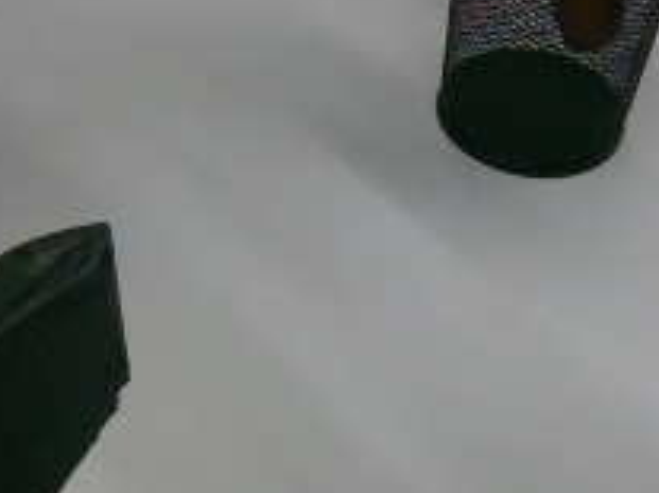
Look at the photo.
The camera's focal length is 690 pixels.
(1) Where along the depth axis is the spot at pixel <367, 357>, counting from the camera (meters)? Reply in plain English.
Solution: In camera coordinates, the spot at pixel <367, 357> has a depth of 0.224 m.
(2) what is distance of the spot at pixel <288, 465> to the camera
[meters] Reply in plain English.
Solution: The estimated depth of the spot at pixel <288, 465> from the camera is 0.203 m.
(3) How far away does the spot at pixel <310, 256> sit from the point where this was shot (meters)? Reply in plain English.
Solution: The spot at pixel <310, 256> has a depth from the camera of 0.251 m.
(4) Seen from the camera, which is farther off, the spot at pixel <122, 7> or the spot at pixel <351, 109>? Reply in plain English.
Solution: As for the spot at pixel <122, 7> and the spot at pixel <351, 109>, the farther away is the spot at pixel <122, 7>.
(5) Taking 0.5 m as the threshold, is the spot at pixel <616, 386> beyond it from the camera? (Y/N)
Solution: N.
